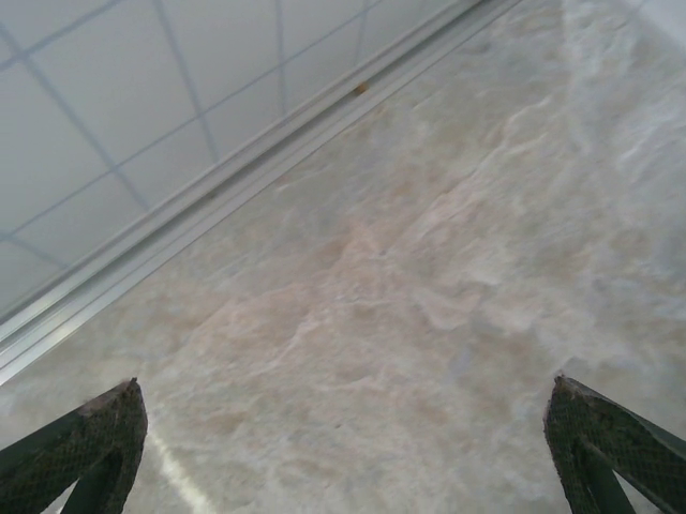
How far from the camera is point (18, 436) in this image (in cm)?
23.8

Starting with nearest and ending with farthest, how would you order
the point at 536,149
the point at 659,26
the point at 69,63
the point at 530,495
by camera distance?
the point at 69,63 → the point at 530,495 → the point at 536,149 → the point at 659,26

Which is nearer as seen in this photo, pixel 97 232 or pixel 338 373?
pixel 338 373

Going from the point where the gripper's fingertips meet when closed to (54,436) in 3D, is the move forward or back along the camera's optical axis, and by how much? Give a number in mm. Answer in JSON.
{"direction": "back", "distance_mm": 27}

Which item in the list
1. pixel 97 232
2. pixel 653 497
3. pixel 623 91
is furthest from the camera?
pixel 623 91

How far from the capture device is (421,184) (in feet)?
1.02

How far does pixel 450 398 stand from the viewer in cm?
27.0

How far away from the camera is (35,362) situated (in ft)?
0.82

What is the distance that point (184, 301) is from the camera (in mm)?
270

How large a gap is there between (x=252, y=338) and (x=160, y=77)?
0.16 metres

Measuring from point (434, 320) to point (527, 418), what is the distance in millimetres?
86

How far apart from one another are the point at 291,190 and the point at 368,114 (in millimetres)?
89

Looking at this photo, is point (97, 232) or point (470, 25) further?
point (470, 25)

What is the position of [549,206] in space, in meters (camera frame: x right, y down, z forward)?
(0.158, -0.040, 0.319)

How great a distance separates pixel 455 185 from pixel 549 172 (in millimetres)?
80

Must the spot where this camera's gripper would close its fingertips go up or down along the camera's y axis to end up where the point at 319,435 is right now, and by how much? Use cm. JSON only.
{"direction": "down", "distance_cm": 7.5}

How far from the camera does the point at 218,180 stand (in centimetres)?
34.1

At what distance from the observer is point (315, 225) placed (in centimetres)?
29.4

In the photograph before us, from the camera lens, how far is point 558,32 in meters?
0.37

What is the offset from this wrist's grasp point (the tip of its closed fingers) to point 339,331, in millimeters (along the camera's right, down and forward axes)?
(-3, 14, 179)

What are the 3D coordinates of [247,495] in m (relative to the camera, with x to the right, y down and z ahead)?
(-0.055, 0.137, 0.242)

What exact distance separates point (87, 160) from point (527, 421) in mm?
314

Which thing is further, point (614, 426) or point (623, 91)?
point (623, 91)

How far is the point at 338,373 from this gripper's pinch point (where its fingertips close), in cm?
17.6

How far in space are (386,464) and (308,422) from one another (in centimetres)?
5.4

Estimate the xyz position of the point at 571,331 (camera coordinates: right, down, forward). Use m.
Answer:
(0.161, 0.051, 0.292)

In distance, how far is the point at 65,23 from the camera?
17.3cm
